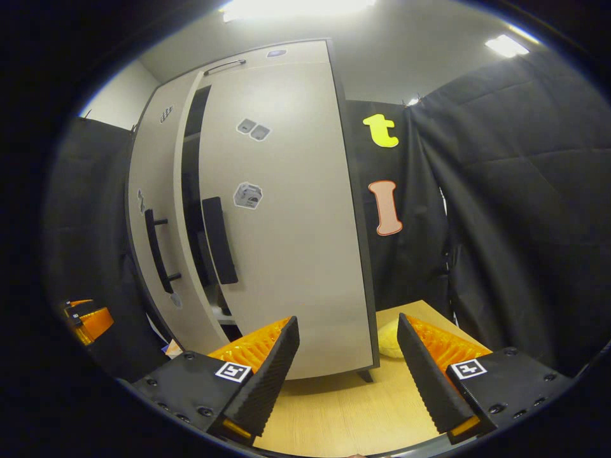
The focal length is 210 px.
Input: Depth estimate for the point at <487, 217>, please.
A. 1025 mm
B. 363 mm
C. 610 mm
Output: C
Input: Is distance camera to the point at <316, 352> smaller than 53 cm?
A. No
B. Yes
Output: B
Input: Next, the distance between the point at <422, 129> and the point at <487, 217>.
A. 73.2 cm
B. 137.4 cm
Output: A
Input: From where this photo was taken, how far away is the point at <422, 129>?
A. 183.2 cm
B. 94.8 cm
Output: B
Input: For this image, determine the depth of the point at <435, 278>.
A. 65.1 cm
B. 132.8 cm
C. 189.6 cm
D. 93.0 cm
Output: D
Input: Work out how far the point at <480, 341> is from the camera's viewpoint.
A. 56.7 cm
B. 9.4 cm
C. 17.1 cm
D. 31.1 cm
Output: A
